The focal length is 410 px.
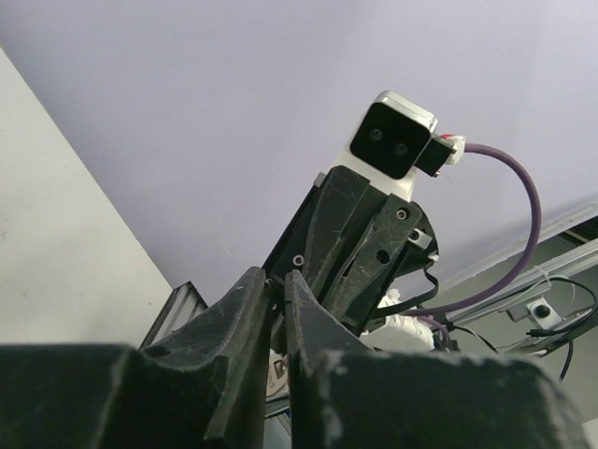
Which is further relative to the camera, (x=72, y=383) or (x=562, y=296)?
(x=562, y=296)

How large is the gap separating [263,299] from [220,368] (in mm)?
57

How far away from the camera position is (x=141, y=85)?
2.179ft

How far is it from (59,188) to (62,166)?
0.05 m

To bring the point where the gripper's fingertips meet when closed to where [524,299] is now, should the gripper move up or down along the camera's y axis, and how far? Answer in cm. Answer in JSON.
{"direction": "down", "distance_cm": 11.9}

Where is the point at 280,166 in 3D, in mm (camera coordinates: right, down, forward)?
(-32, -101, 713)

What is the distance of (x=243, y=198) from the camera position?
2.386ft

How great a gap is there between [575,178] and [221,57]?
672 mm

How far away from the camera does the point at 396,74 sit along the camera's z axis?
684 mm

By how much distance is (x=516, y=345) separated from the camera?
74.9 cm

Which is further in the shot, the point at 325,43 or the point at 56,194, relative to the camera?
the point at 325,43

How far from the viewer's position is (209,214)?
73.3 centimetres

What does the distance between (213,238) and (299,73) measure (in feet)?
1.07

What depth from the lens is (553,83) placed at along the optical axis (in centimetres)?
70.9

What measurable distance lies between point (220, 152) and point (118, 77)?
0.667 ft

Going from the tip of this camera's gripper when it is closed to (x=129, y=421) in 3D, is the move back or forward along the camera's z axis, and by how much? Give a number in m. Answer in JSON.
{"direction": "back", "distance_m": 0.117}

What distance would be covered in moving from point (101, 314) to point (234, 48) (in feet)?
1.48

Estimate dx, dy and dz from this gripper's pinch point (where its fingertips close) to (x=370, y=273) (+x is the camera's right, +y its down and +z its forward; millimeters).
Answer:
(47, 8, 70)

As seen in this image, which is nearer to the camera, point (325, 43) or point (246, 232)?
point (325, 43)

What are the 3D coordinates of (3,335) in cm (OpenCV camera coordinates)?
(-28.0, 10.5, 37.1)

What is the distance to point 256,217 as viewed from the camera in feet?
2.42

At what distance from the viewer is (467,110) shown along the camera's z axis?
0.71 metres

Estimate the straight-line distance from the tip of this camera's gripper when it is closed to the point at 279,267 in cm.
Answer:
9.0

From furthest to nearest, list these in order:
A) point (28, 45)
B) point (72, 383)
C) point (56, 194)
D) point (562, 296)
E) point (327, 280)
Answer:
1. point (562, 296)
2. point (28, 45)
3. point (56, 194)
4. point (327, 280)
5. point (72, 383)

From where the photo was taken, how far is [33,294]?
42.7 centimetres

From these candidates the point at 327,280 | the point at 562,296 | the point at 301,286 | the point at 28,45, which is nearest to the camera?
the point at 301,286

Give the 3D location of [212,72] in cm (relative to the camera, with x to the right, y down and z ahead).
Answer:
(-14.2, -25.0, 66.4)
